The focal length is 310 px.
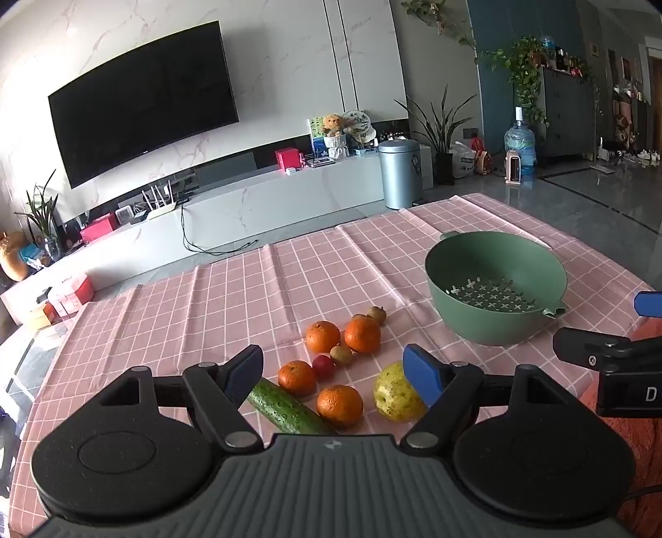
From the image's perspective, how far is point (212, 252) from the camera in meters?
1.751

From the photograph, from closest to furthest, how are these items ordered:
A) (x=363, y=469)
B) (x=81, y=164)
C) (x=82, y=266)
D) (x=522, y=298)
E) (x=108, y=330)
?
(x=363, y=469)
(x=522, y=298)
(x=108, y=330)
(x=81, y=164)
(x=82, y=266)

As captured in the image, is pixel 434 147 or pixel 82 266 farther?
pixel 434 147

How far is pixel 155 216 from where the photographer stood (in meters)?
1.603

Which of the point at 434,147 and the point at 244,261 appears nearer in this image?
the point at 244,261

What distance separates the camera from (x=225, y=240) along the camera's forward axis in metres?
1.788

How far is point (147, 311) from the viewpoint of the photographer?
55.3 cm

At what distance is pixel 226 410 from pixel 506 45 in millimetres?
3149

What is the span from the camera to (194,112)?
1499mm

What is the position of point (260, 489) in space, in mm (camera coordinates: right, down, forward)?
(-13, 38, 45)

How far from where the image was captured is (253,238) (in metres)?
1.819

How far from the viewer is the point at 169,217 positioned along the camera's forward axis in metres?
1.611

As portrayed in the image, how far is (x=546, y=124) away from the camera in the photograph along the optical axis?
1.985 meters

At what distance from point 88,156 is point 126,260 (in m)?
0.733

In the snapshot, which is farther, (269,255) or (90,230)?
(90,230)

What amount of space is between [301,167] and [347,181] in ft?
0.980

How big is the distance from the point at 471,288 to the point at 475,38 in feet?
8.417

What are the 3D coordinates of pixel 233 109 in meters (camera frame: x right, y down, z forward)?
(-0.586, -0.986, 1.569)

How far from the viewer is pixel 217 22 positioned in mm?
1252

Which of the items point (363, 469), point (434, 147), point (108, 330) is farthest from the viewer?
point (434, 147)

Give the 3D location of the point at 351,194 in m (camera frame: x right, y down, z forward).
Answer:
(0.124, -0.521, 1.904)

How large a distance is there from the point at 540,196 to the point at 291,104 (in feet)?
5.849

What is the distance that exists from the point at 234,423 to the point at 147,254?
6.392ft
